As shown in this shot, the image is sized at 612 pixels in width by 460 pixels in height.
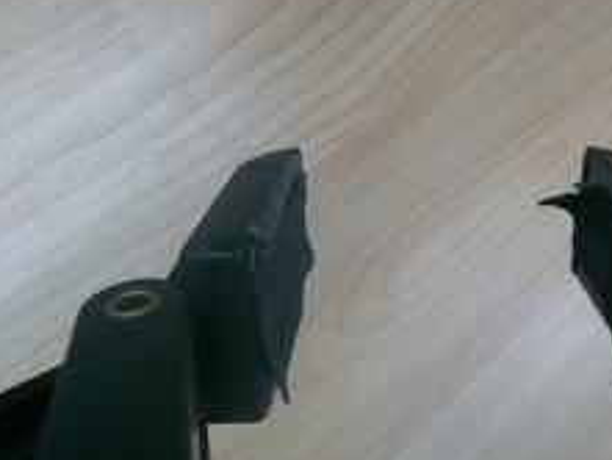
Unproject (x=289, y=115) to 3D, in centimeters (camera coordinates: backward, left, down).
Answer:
(-24.1, 0.6, -4.6)

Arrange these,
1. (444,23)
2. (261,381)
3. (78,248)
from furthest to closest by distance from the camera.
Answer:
(444,23)
(78,248)
(261,381)

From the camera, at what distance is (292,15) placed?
9.84 inches

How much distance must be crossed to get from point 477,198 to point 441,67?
59 mm

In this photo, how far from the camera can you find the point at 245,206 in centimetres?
9.2

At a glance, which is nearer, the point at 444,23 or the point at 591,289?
the point at 591,289

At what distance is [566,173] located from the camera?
0.801 feet

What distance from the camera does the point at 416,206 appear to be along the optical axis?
0.237 meters

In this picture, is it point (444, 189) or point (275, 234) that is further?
point (444, 189)

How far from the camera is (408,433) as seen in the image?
0.219 meters

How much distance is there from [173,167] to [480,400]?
145 millimetres

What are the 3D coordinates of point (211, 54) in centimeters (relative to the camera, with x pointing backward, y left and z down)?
(-24.3, 3.6, -7.0)

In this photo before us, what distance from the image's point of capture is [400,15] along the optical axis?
25.4 centimetres

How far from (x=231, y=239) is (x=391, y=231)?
158mm

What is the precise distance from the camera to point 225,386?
0.085 meters

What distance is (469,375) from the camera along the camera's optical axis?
8.85 inches

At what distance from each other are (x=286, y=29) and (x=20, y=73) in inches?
3.93

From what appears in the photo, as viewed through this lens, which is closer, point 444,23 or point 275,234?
point 275,234

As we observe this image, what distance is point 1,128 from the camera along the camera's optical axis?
232 mm

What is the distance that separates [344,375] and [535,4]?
18.5 centimetres

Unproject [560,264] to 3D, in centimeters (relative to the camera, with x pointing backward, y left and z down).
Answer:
(-23.6, -10.5, 1.4)

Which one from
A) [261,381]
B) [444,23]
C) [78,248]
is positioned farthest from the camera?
[444,23]

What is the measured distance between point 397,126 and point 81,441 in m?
0.203
